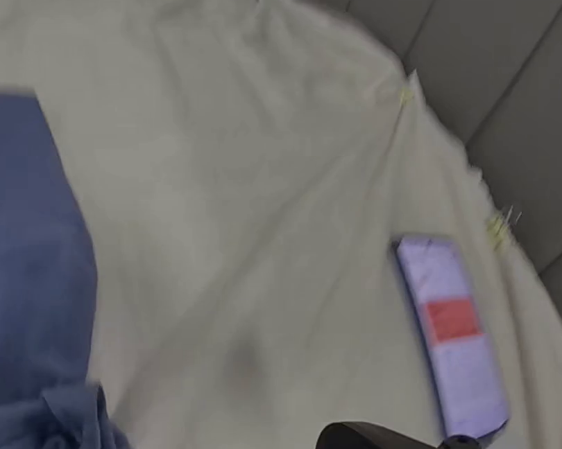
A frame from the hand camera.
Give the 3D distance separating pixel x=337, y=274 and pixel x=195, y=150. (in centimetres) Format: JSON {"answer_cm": 14.0}
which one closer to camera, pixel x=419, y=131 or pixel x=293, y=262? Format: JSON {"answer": "pixel x=293, y=262"}
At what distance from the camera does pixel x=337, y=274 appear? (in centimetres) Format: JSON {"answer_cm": 27.7}
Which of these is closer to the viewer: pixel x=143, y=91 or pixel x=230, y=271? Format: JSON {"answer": "pixel x=230, y=271"}
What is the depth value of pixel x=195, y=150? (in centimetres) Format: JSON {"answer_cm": 29.7}
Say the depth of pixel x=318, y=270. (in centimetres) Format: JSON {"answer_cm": 27.2}
